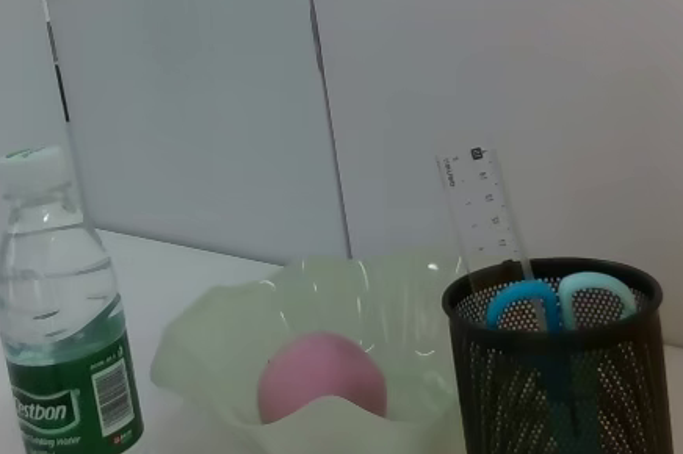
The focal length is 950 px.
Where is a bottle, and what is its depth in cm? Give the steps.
Location: (61, 317)
Endpoints: (0, 329), (123, 308)
Span in the image = √((123 - 0)² + (329 - 308)²) = 125 px
Actual span ≈ 5.9 cm
Distance = focal length · actual span / span in the image = 950 · 5.9 / 125 = 44.8 cm
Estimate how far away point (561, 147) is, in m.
0.57
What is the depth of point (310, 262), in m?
0.62
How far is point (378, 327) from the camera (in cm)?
60.0
